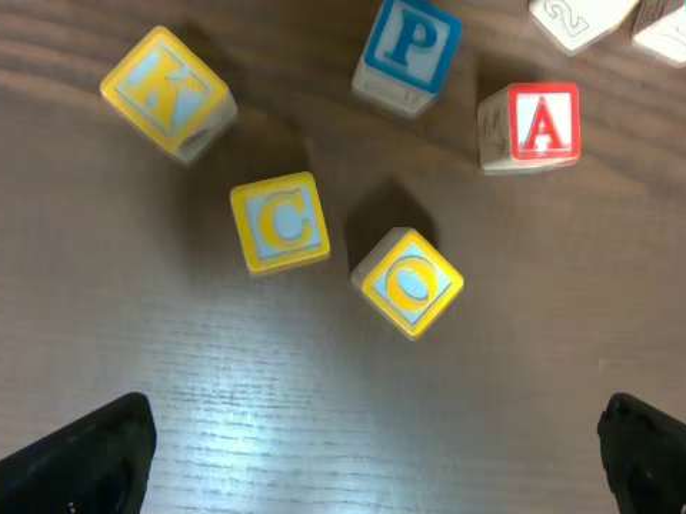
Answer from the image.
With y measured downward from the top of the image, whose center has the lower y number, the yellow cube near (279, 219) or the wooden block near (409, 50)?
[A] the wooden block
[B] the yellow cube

A

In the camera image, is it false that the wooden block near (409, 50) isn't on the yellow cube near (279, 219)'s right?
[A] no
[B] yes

B

